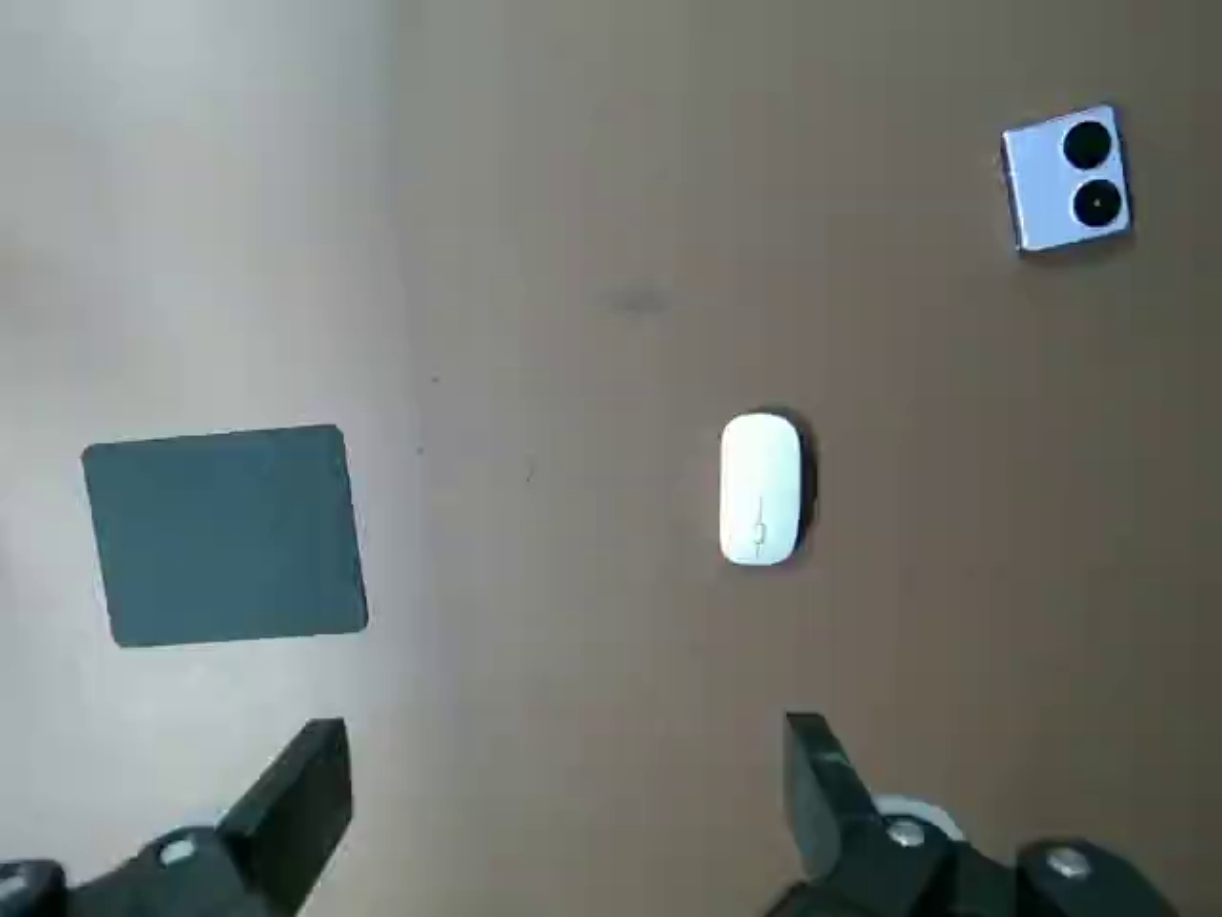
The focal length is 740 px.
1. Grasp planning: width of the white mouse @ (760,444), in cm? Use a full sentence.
In reality, the white mouse @ (760,444) is 5.8 centimeters wide.
